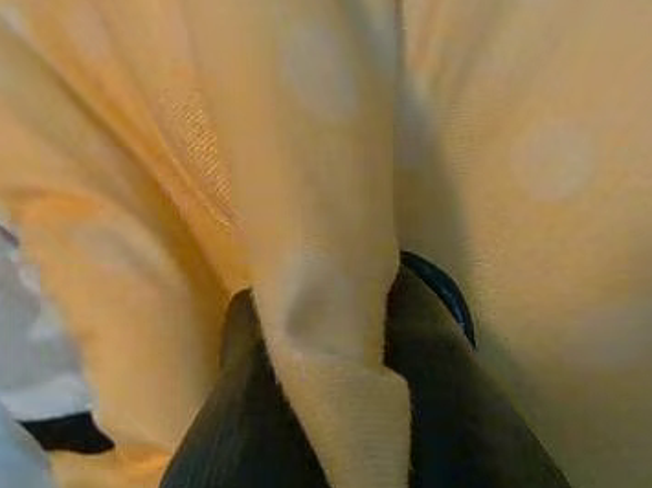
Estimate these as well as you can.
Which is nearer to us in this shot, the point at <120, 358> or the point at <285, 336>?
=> The point at <285, 336>.
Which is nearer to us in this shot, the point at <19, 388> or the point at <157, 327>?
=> The point at <157, 327>.
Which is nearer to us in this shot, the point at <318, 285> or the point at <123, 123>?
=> The point at <318, 285>.
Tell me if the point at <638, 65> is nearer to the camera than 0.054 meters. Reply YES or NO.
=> NO.
